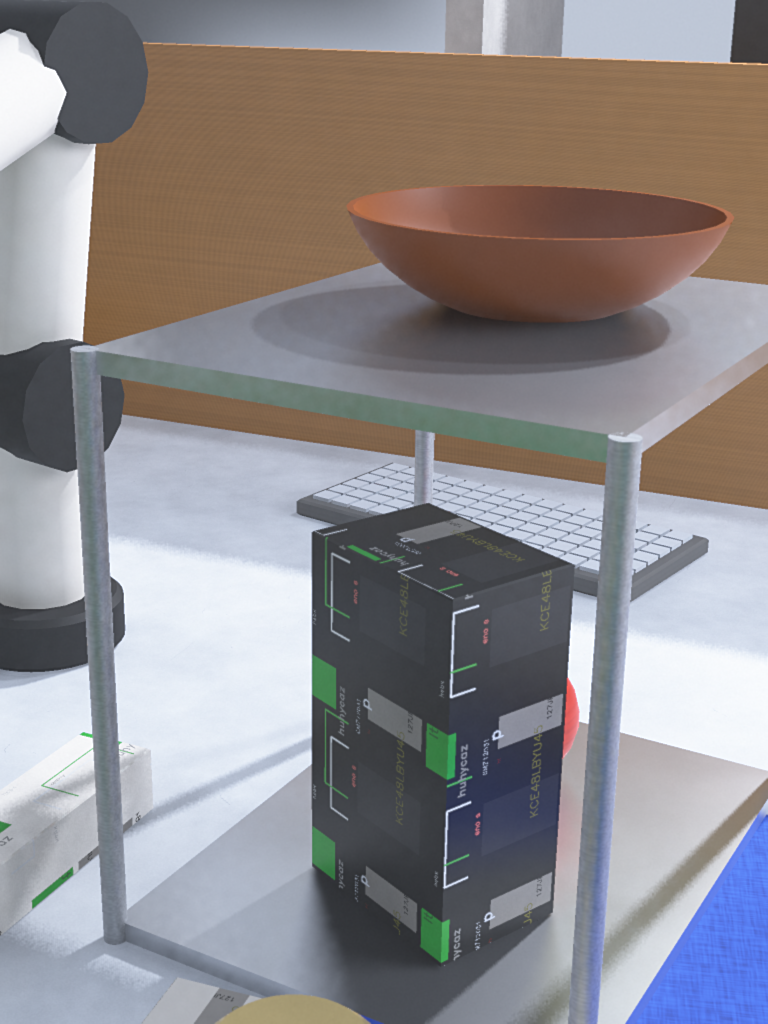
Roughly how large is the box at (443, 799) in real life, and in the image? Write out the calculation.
Actual size ≈ 19.8 cm
Edges: (442, 509), (444, 964)
Size in pixels = sqrt((444 - 442)^2 + (964 - 509)^2) = 455 px
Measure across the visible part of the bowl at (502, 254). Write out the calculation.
Actual size ≈ 14.1 cm
Edges: (374, 254), (710, 254)
Size in pixels = 710 - 374 = 336 px
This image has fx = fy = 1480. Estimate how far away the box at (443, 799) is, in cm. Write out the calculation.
Distance = focal length * actual size / size in pixels = 1480 * 19.8 / 455 = 64.4 cm
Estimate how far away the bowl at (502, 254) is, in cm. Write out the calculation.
Distance = focal length * actual size / size in pixels = 1480 * 14.1 / 336 = 62.1 cm
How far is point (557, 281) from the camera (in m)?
0.592
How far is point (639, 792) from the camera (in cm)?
77.6
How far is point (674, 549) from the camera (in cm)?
110.4
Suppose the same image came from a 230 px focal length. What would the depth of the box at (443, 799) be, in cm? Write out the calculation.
Distance = focal length * actual size / size in pixels = 230 * 19.8 / 455 = 10.0 cm
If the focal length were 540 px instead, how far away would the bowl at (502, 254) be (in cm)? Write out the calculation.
Distance = focal length * actual size / size in pixels = 540 * 14.1 / 336 = 22.7 cm
